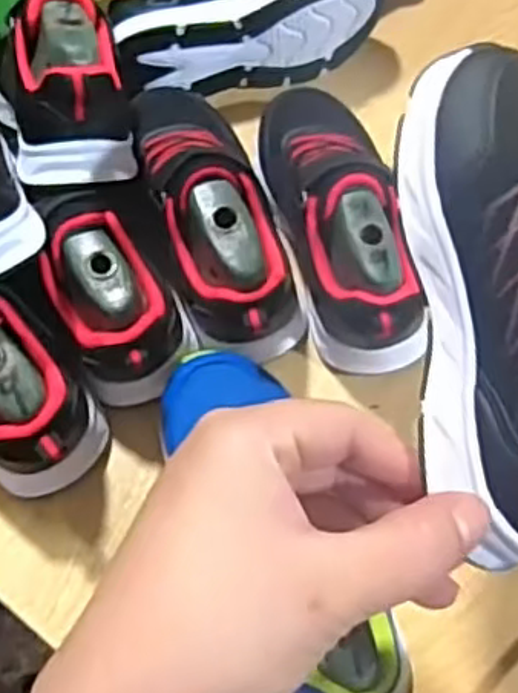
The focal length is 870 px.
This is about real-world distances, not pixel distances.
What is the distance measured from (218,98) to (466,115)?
0.287 meters

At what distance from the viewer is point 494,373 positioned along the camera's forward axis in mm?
282

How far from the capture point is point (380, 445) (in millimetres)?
292

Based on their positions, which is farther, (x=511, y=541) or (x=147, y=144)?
(x=147, y=144)

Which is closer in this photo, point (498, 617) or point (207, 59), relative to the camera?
point (498, 617)

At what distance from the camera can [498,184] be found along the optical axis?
285mm

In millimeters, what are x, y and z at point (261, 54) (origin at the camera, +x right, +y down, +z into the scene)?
(2, -187, 538)

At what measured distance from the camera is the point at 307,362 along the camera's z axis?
1.613 ft

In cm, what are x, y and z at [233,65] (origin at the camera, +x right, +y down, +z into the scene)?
(-1.6, -18.0, 53.8)

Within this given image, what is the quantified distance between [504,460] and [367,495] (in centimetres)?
4.9

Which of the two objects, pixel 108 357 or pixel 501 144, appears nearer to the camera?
pixel 501 144

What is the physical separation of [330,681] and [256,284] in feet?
0.581

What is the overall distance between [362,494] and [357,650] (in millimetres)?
93

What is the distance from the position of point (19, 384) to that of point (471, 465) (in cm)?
21.5

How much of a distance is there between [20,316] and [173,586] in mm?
216

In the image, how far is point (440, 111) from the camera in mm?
302

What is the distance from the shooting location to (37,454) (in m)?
0.404

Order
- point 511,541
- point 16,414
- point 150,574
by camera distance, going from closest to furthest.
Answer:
point 150,574 → point 511,541 → point 16,414

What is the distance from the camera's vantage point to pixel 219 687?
0.242 metres

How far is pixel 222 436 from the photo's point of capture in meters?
0.268

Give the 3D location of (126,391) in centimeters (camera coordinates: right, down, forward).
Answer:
(-7.1, 2.3, 46.9)

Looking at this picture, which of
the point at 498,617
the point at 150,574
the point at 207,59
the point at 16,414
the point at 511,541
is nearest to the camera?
the point at 150,574

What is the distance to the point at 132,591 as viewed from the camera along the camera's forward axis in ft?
0.831
